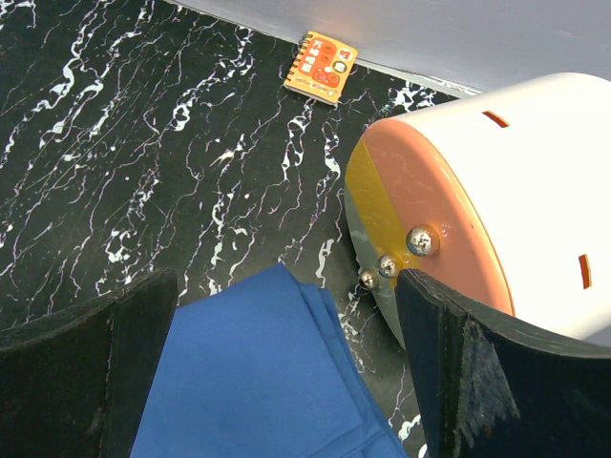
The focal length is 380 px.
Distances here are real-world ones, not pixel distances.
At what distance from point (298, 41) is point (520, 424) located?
59.7 centimetres

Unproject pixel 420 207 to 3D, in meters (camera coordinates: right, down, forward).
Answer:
(0.081, -0.018, 0.264)

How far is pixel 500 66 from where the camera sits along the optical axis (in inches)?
20.64

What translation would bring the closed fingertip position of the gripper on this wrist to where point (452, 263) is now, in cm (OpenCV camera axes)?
(10.5, 0.4, 9.9)

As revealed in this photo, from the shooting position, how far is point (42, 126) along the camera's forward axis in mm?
492

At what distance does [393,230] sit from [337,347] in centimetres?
13.7

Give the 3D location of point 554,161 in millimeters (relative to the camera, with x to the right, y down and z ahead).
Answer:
(159, -45, 238)

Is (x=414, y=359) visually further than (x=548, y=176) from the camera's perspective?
No

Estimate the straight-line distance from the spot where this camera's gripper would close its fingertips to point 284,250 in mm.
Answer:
318

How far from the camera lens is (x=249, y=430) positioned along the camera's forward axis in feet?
1.10

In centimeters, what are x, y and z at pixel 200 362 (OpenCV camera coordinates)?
(-10.0, 12.3, 35.5)

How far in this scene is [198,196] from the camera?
18.89 inches

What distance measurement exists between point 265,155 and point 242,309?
0.22 m

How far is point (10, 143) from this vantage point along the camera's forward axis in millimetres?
481

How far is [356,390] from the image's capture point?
14.37 inches

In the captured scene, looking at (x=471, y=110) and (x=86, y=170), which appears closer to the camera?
(x=471, y=110)

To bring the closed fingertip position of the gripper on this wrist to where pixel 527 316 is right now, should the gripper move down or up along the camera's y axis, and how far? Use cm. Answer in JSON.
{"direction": "down", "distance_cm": 3.3}

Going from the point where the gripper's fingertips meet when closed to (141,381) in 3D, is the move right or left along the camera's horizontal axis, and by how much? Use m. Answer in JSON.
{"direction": "left", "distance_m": 0.043}

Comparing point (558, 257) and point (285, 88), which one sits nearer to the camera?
point (558, 257)

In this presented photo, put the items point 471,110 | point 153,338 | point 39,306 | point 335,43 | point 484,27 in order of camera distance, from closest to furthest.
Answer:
point 153,338, point 471,110, point 39,306, point 484,27, point 335,43

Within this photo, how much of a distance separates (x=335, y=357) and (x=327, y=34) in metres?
0.46

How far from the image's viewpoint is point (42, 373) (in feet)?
0.23

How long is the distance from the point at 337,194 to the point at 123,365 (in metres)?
0.41

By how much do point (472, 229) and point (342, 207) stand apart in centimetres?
27.5

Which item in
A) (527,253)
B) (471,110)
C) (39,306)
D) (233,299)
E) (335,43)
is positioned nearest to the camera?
(527,253)

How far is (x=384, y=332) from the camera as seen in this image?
447mm

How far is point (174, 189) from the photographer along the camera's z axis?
0.48m
